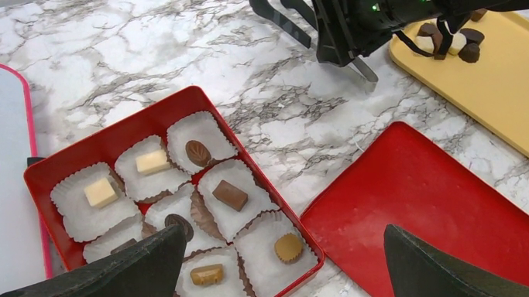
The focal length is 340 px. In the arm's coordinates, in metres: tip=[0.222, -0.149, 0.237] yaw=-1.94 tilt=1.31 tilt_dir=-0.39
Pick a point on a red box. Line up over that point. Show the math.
Red box: at (115, 131)
Going straight down, the gripper lands at: (279, 289)
Offset right in the image ≈ -0.182 m
Offset up in the image ≈ 0.169 m
Image right, in the arm's axes = (cos(yaw), sin(yaw)) = (cos(-1.94), sin(-1.94)) = (-0.361, -0.933)
Image up, in the arm's axes = (-sin(yaw), cos(yaw)) = (0.933, -0.361)
Move = offset right × image right + offset up × image up = -0.182 × (-0.361, -0.933) + 0.169 × (0.933, -0.361) = (0.223, 0.109) m
Target = tip + move = (0.222, -0.149) + (0.223, 0.109) = (0.445, -0.040) m
Distance to move = √(0.223² + 0.109²) = 0.248 m
Lined up before moving (within 0.02 m)? 0.248 ≥ 0.02, so no
